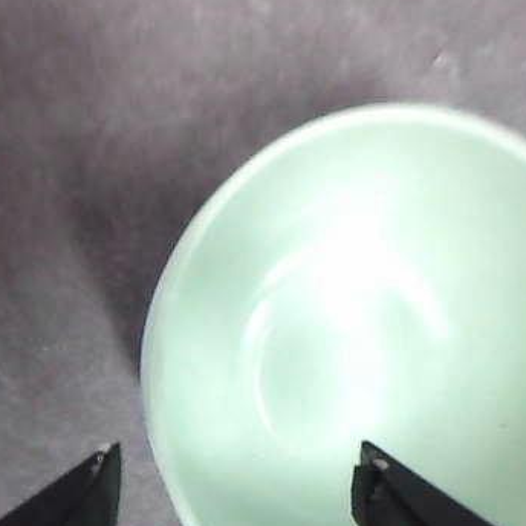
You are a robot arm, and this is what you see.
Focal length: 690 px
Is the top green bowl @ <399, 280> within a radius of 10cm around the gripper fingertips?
No.
